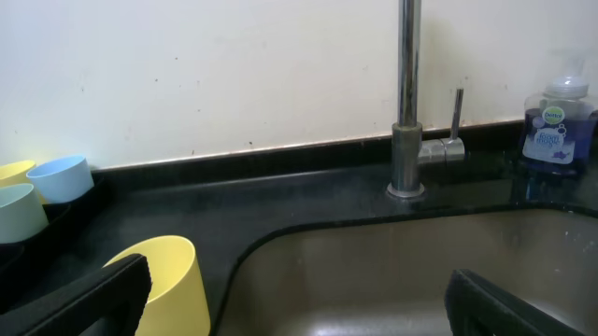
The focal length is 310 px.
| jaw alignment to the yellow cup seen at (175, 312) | Left by 9 cm, down by 11 cm. |
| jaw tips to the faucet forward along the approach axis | 29 cm. |
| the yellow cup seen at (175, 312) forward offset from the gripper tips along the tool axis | 7 cm. |
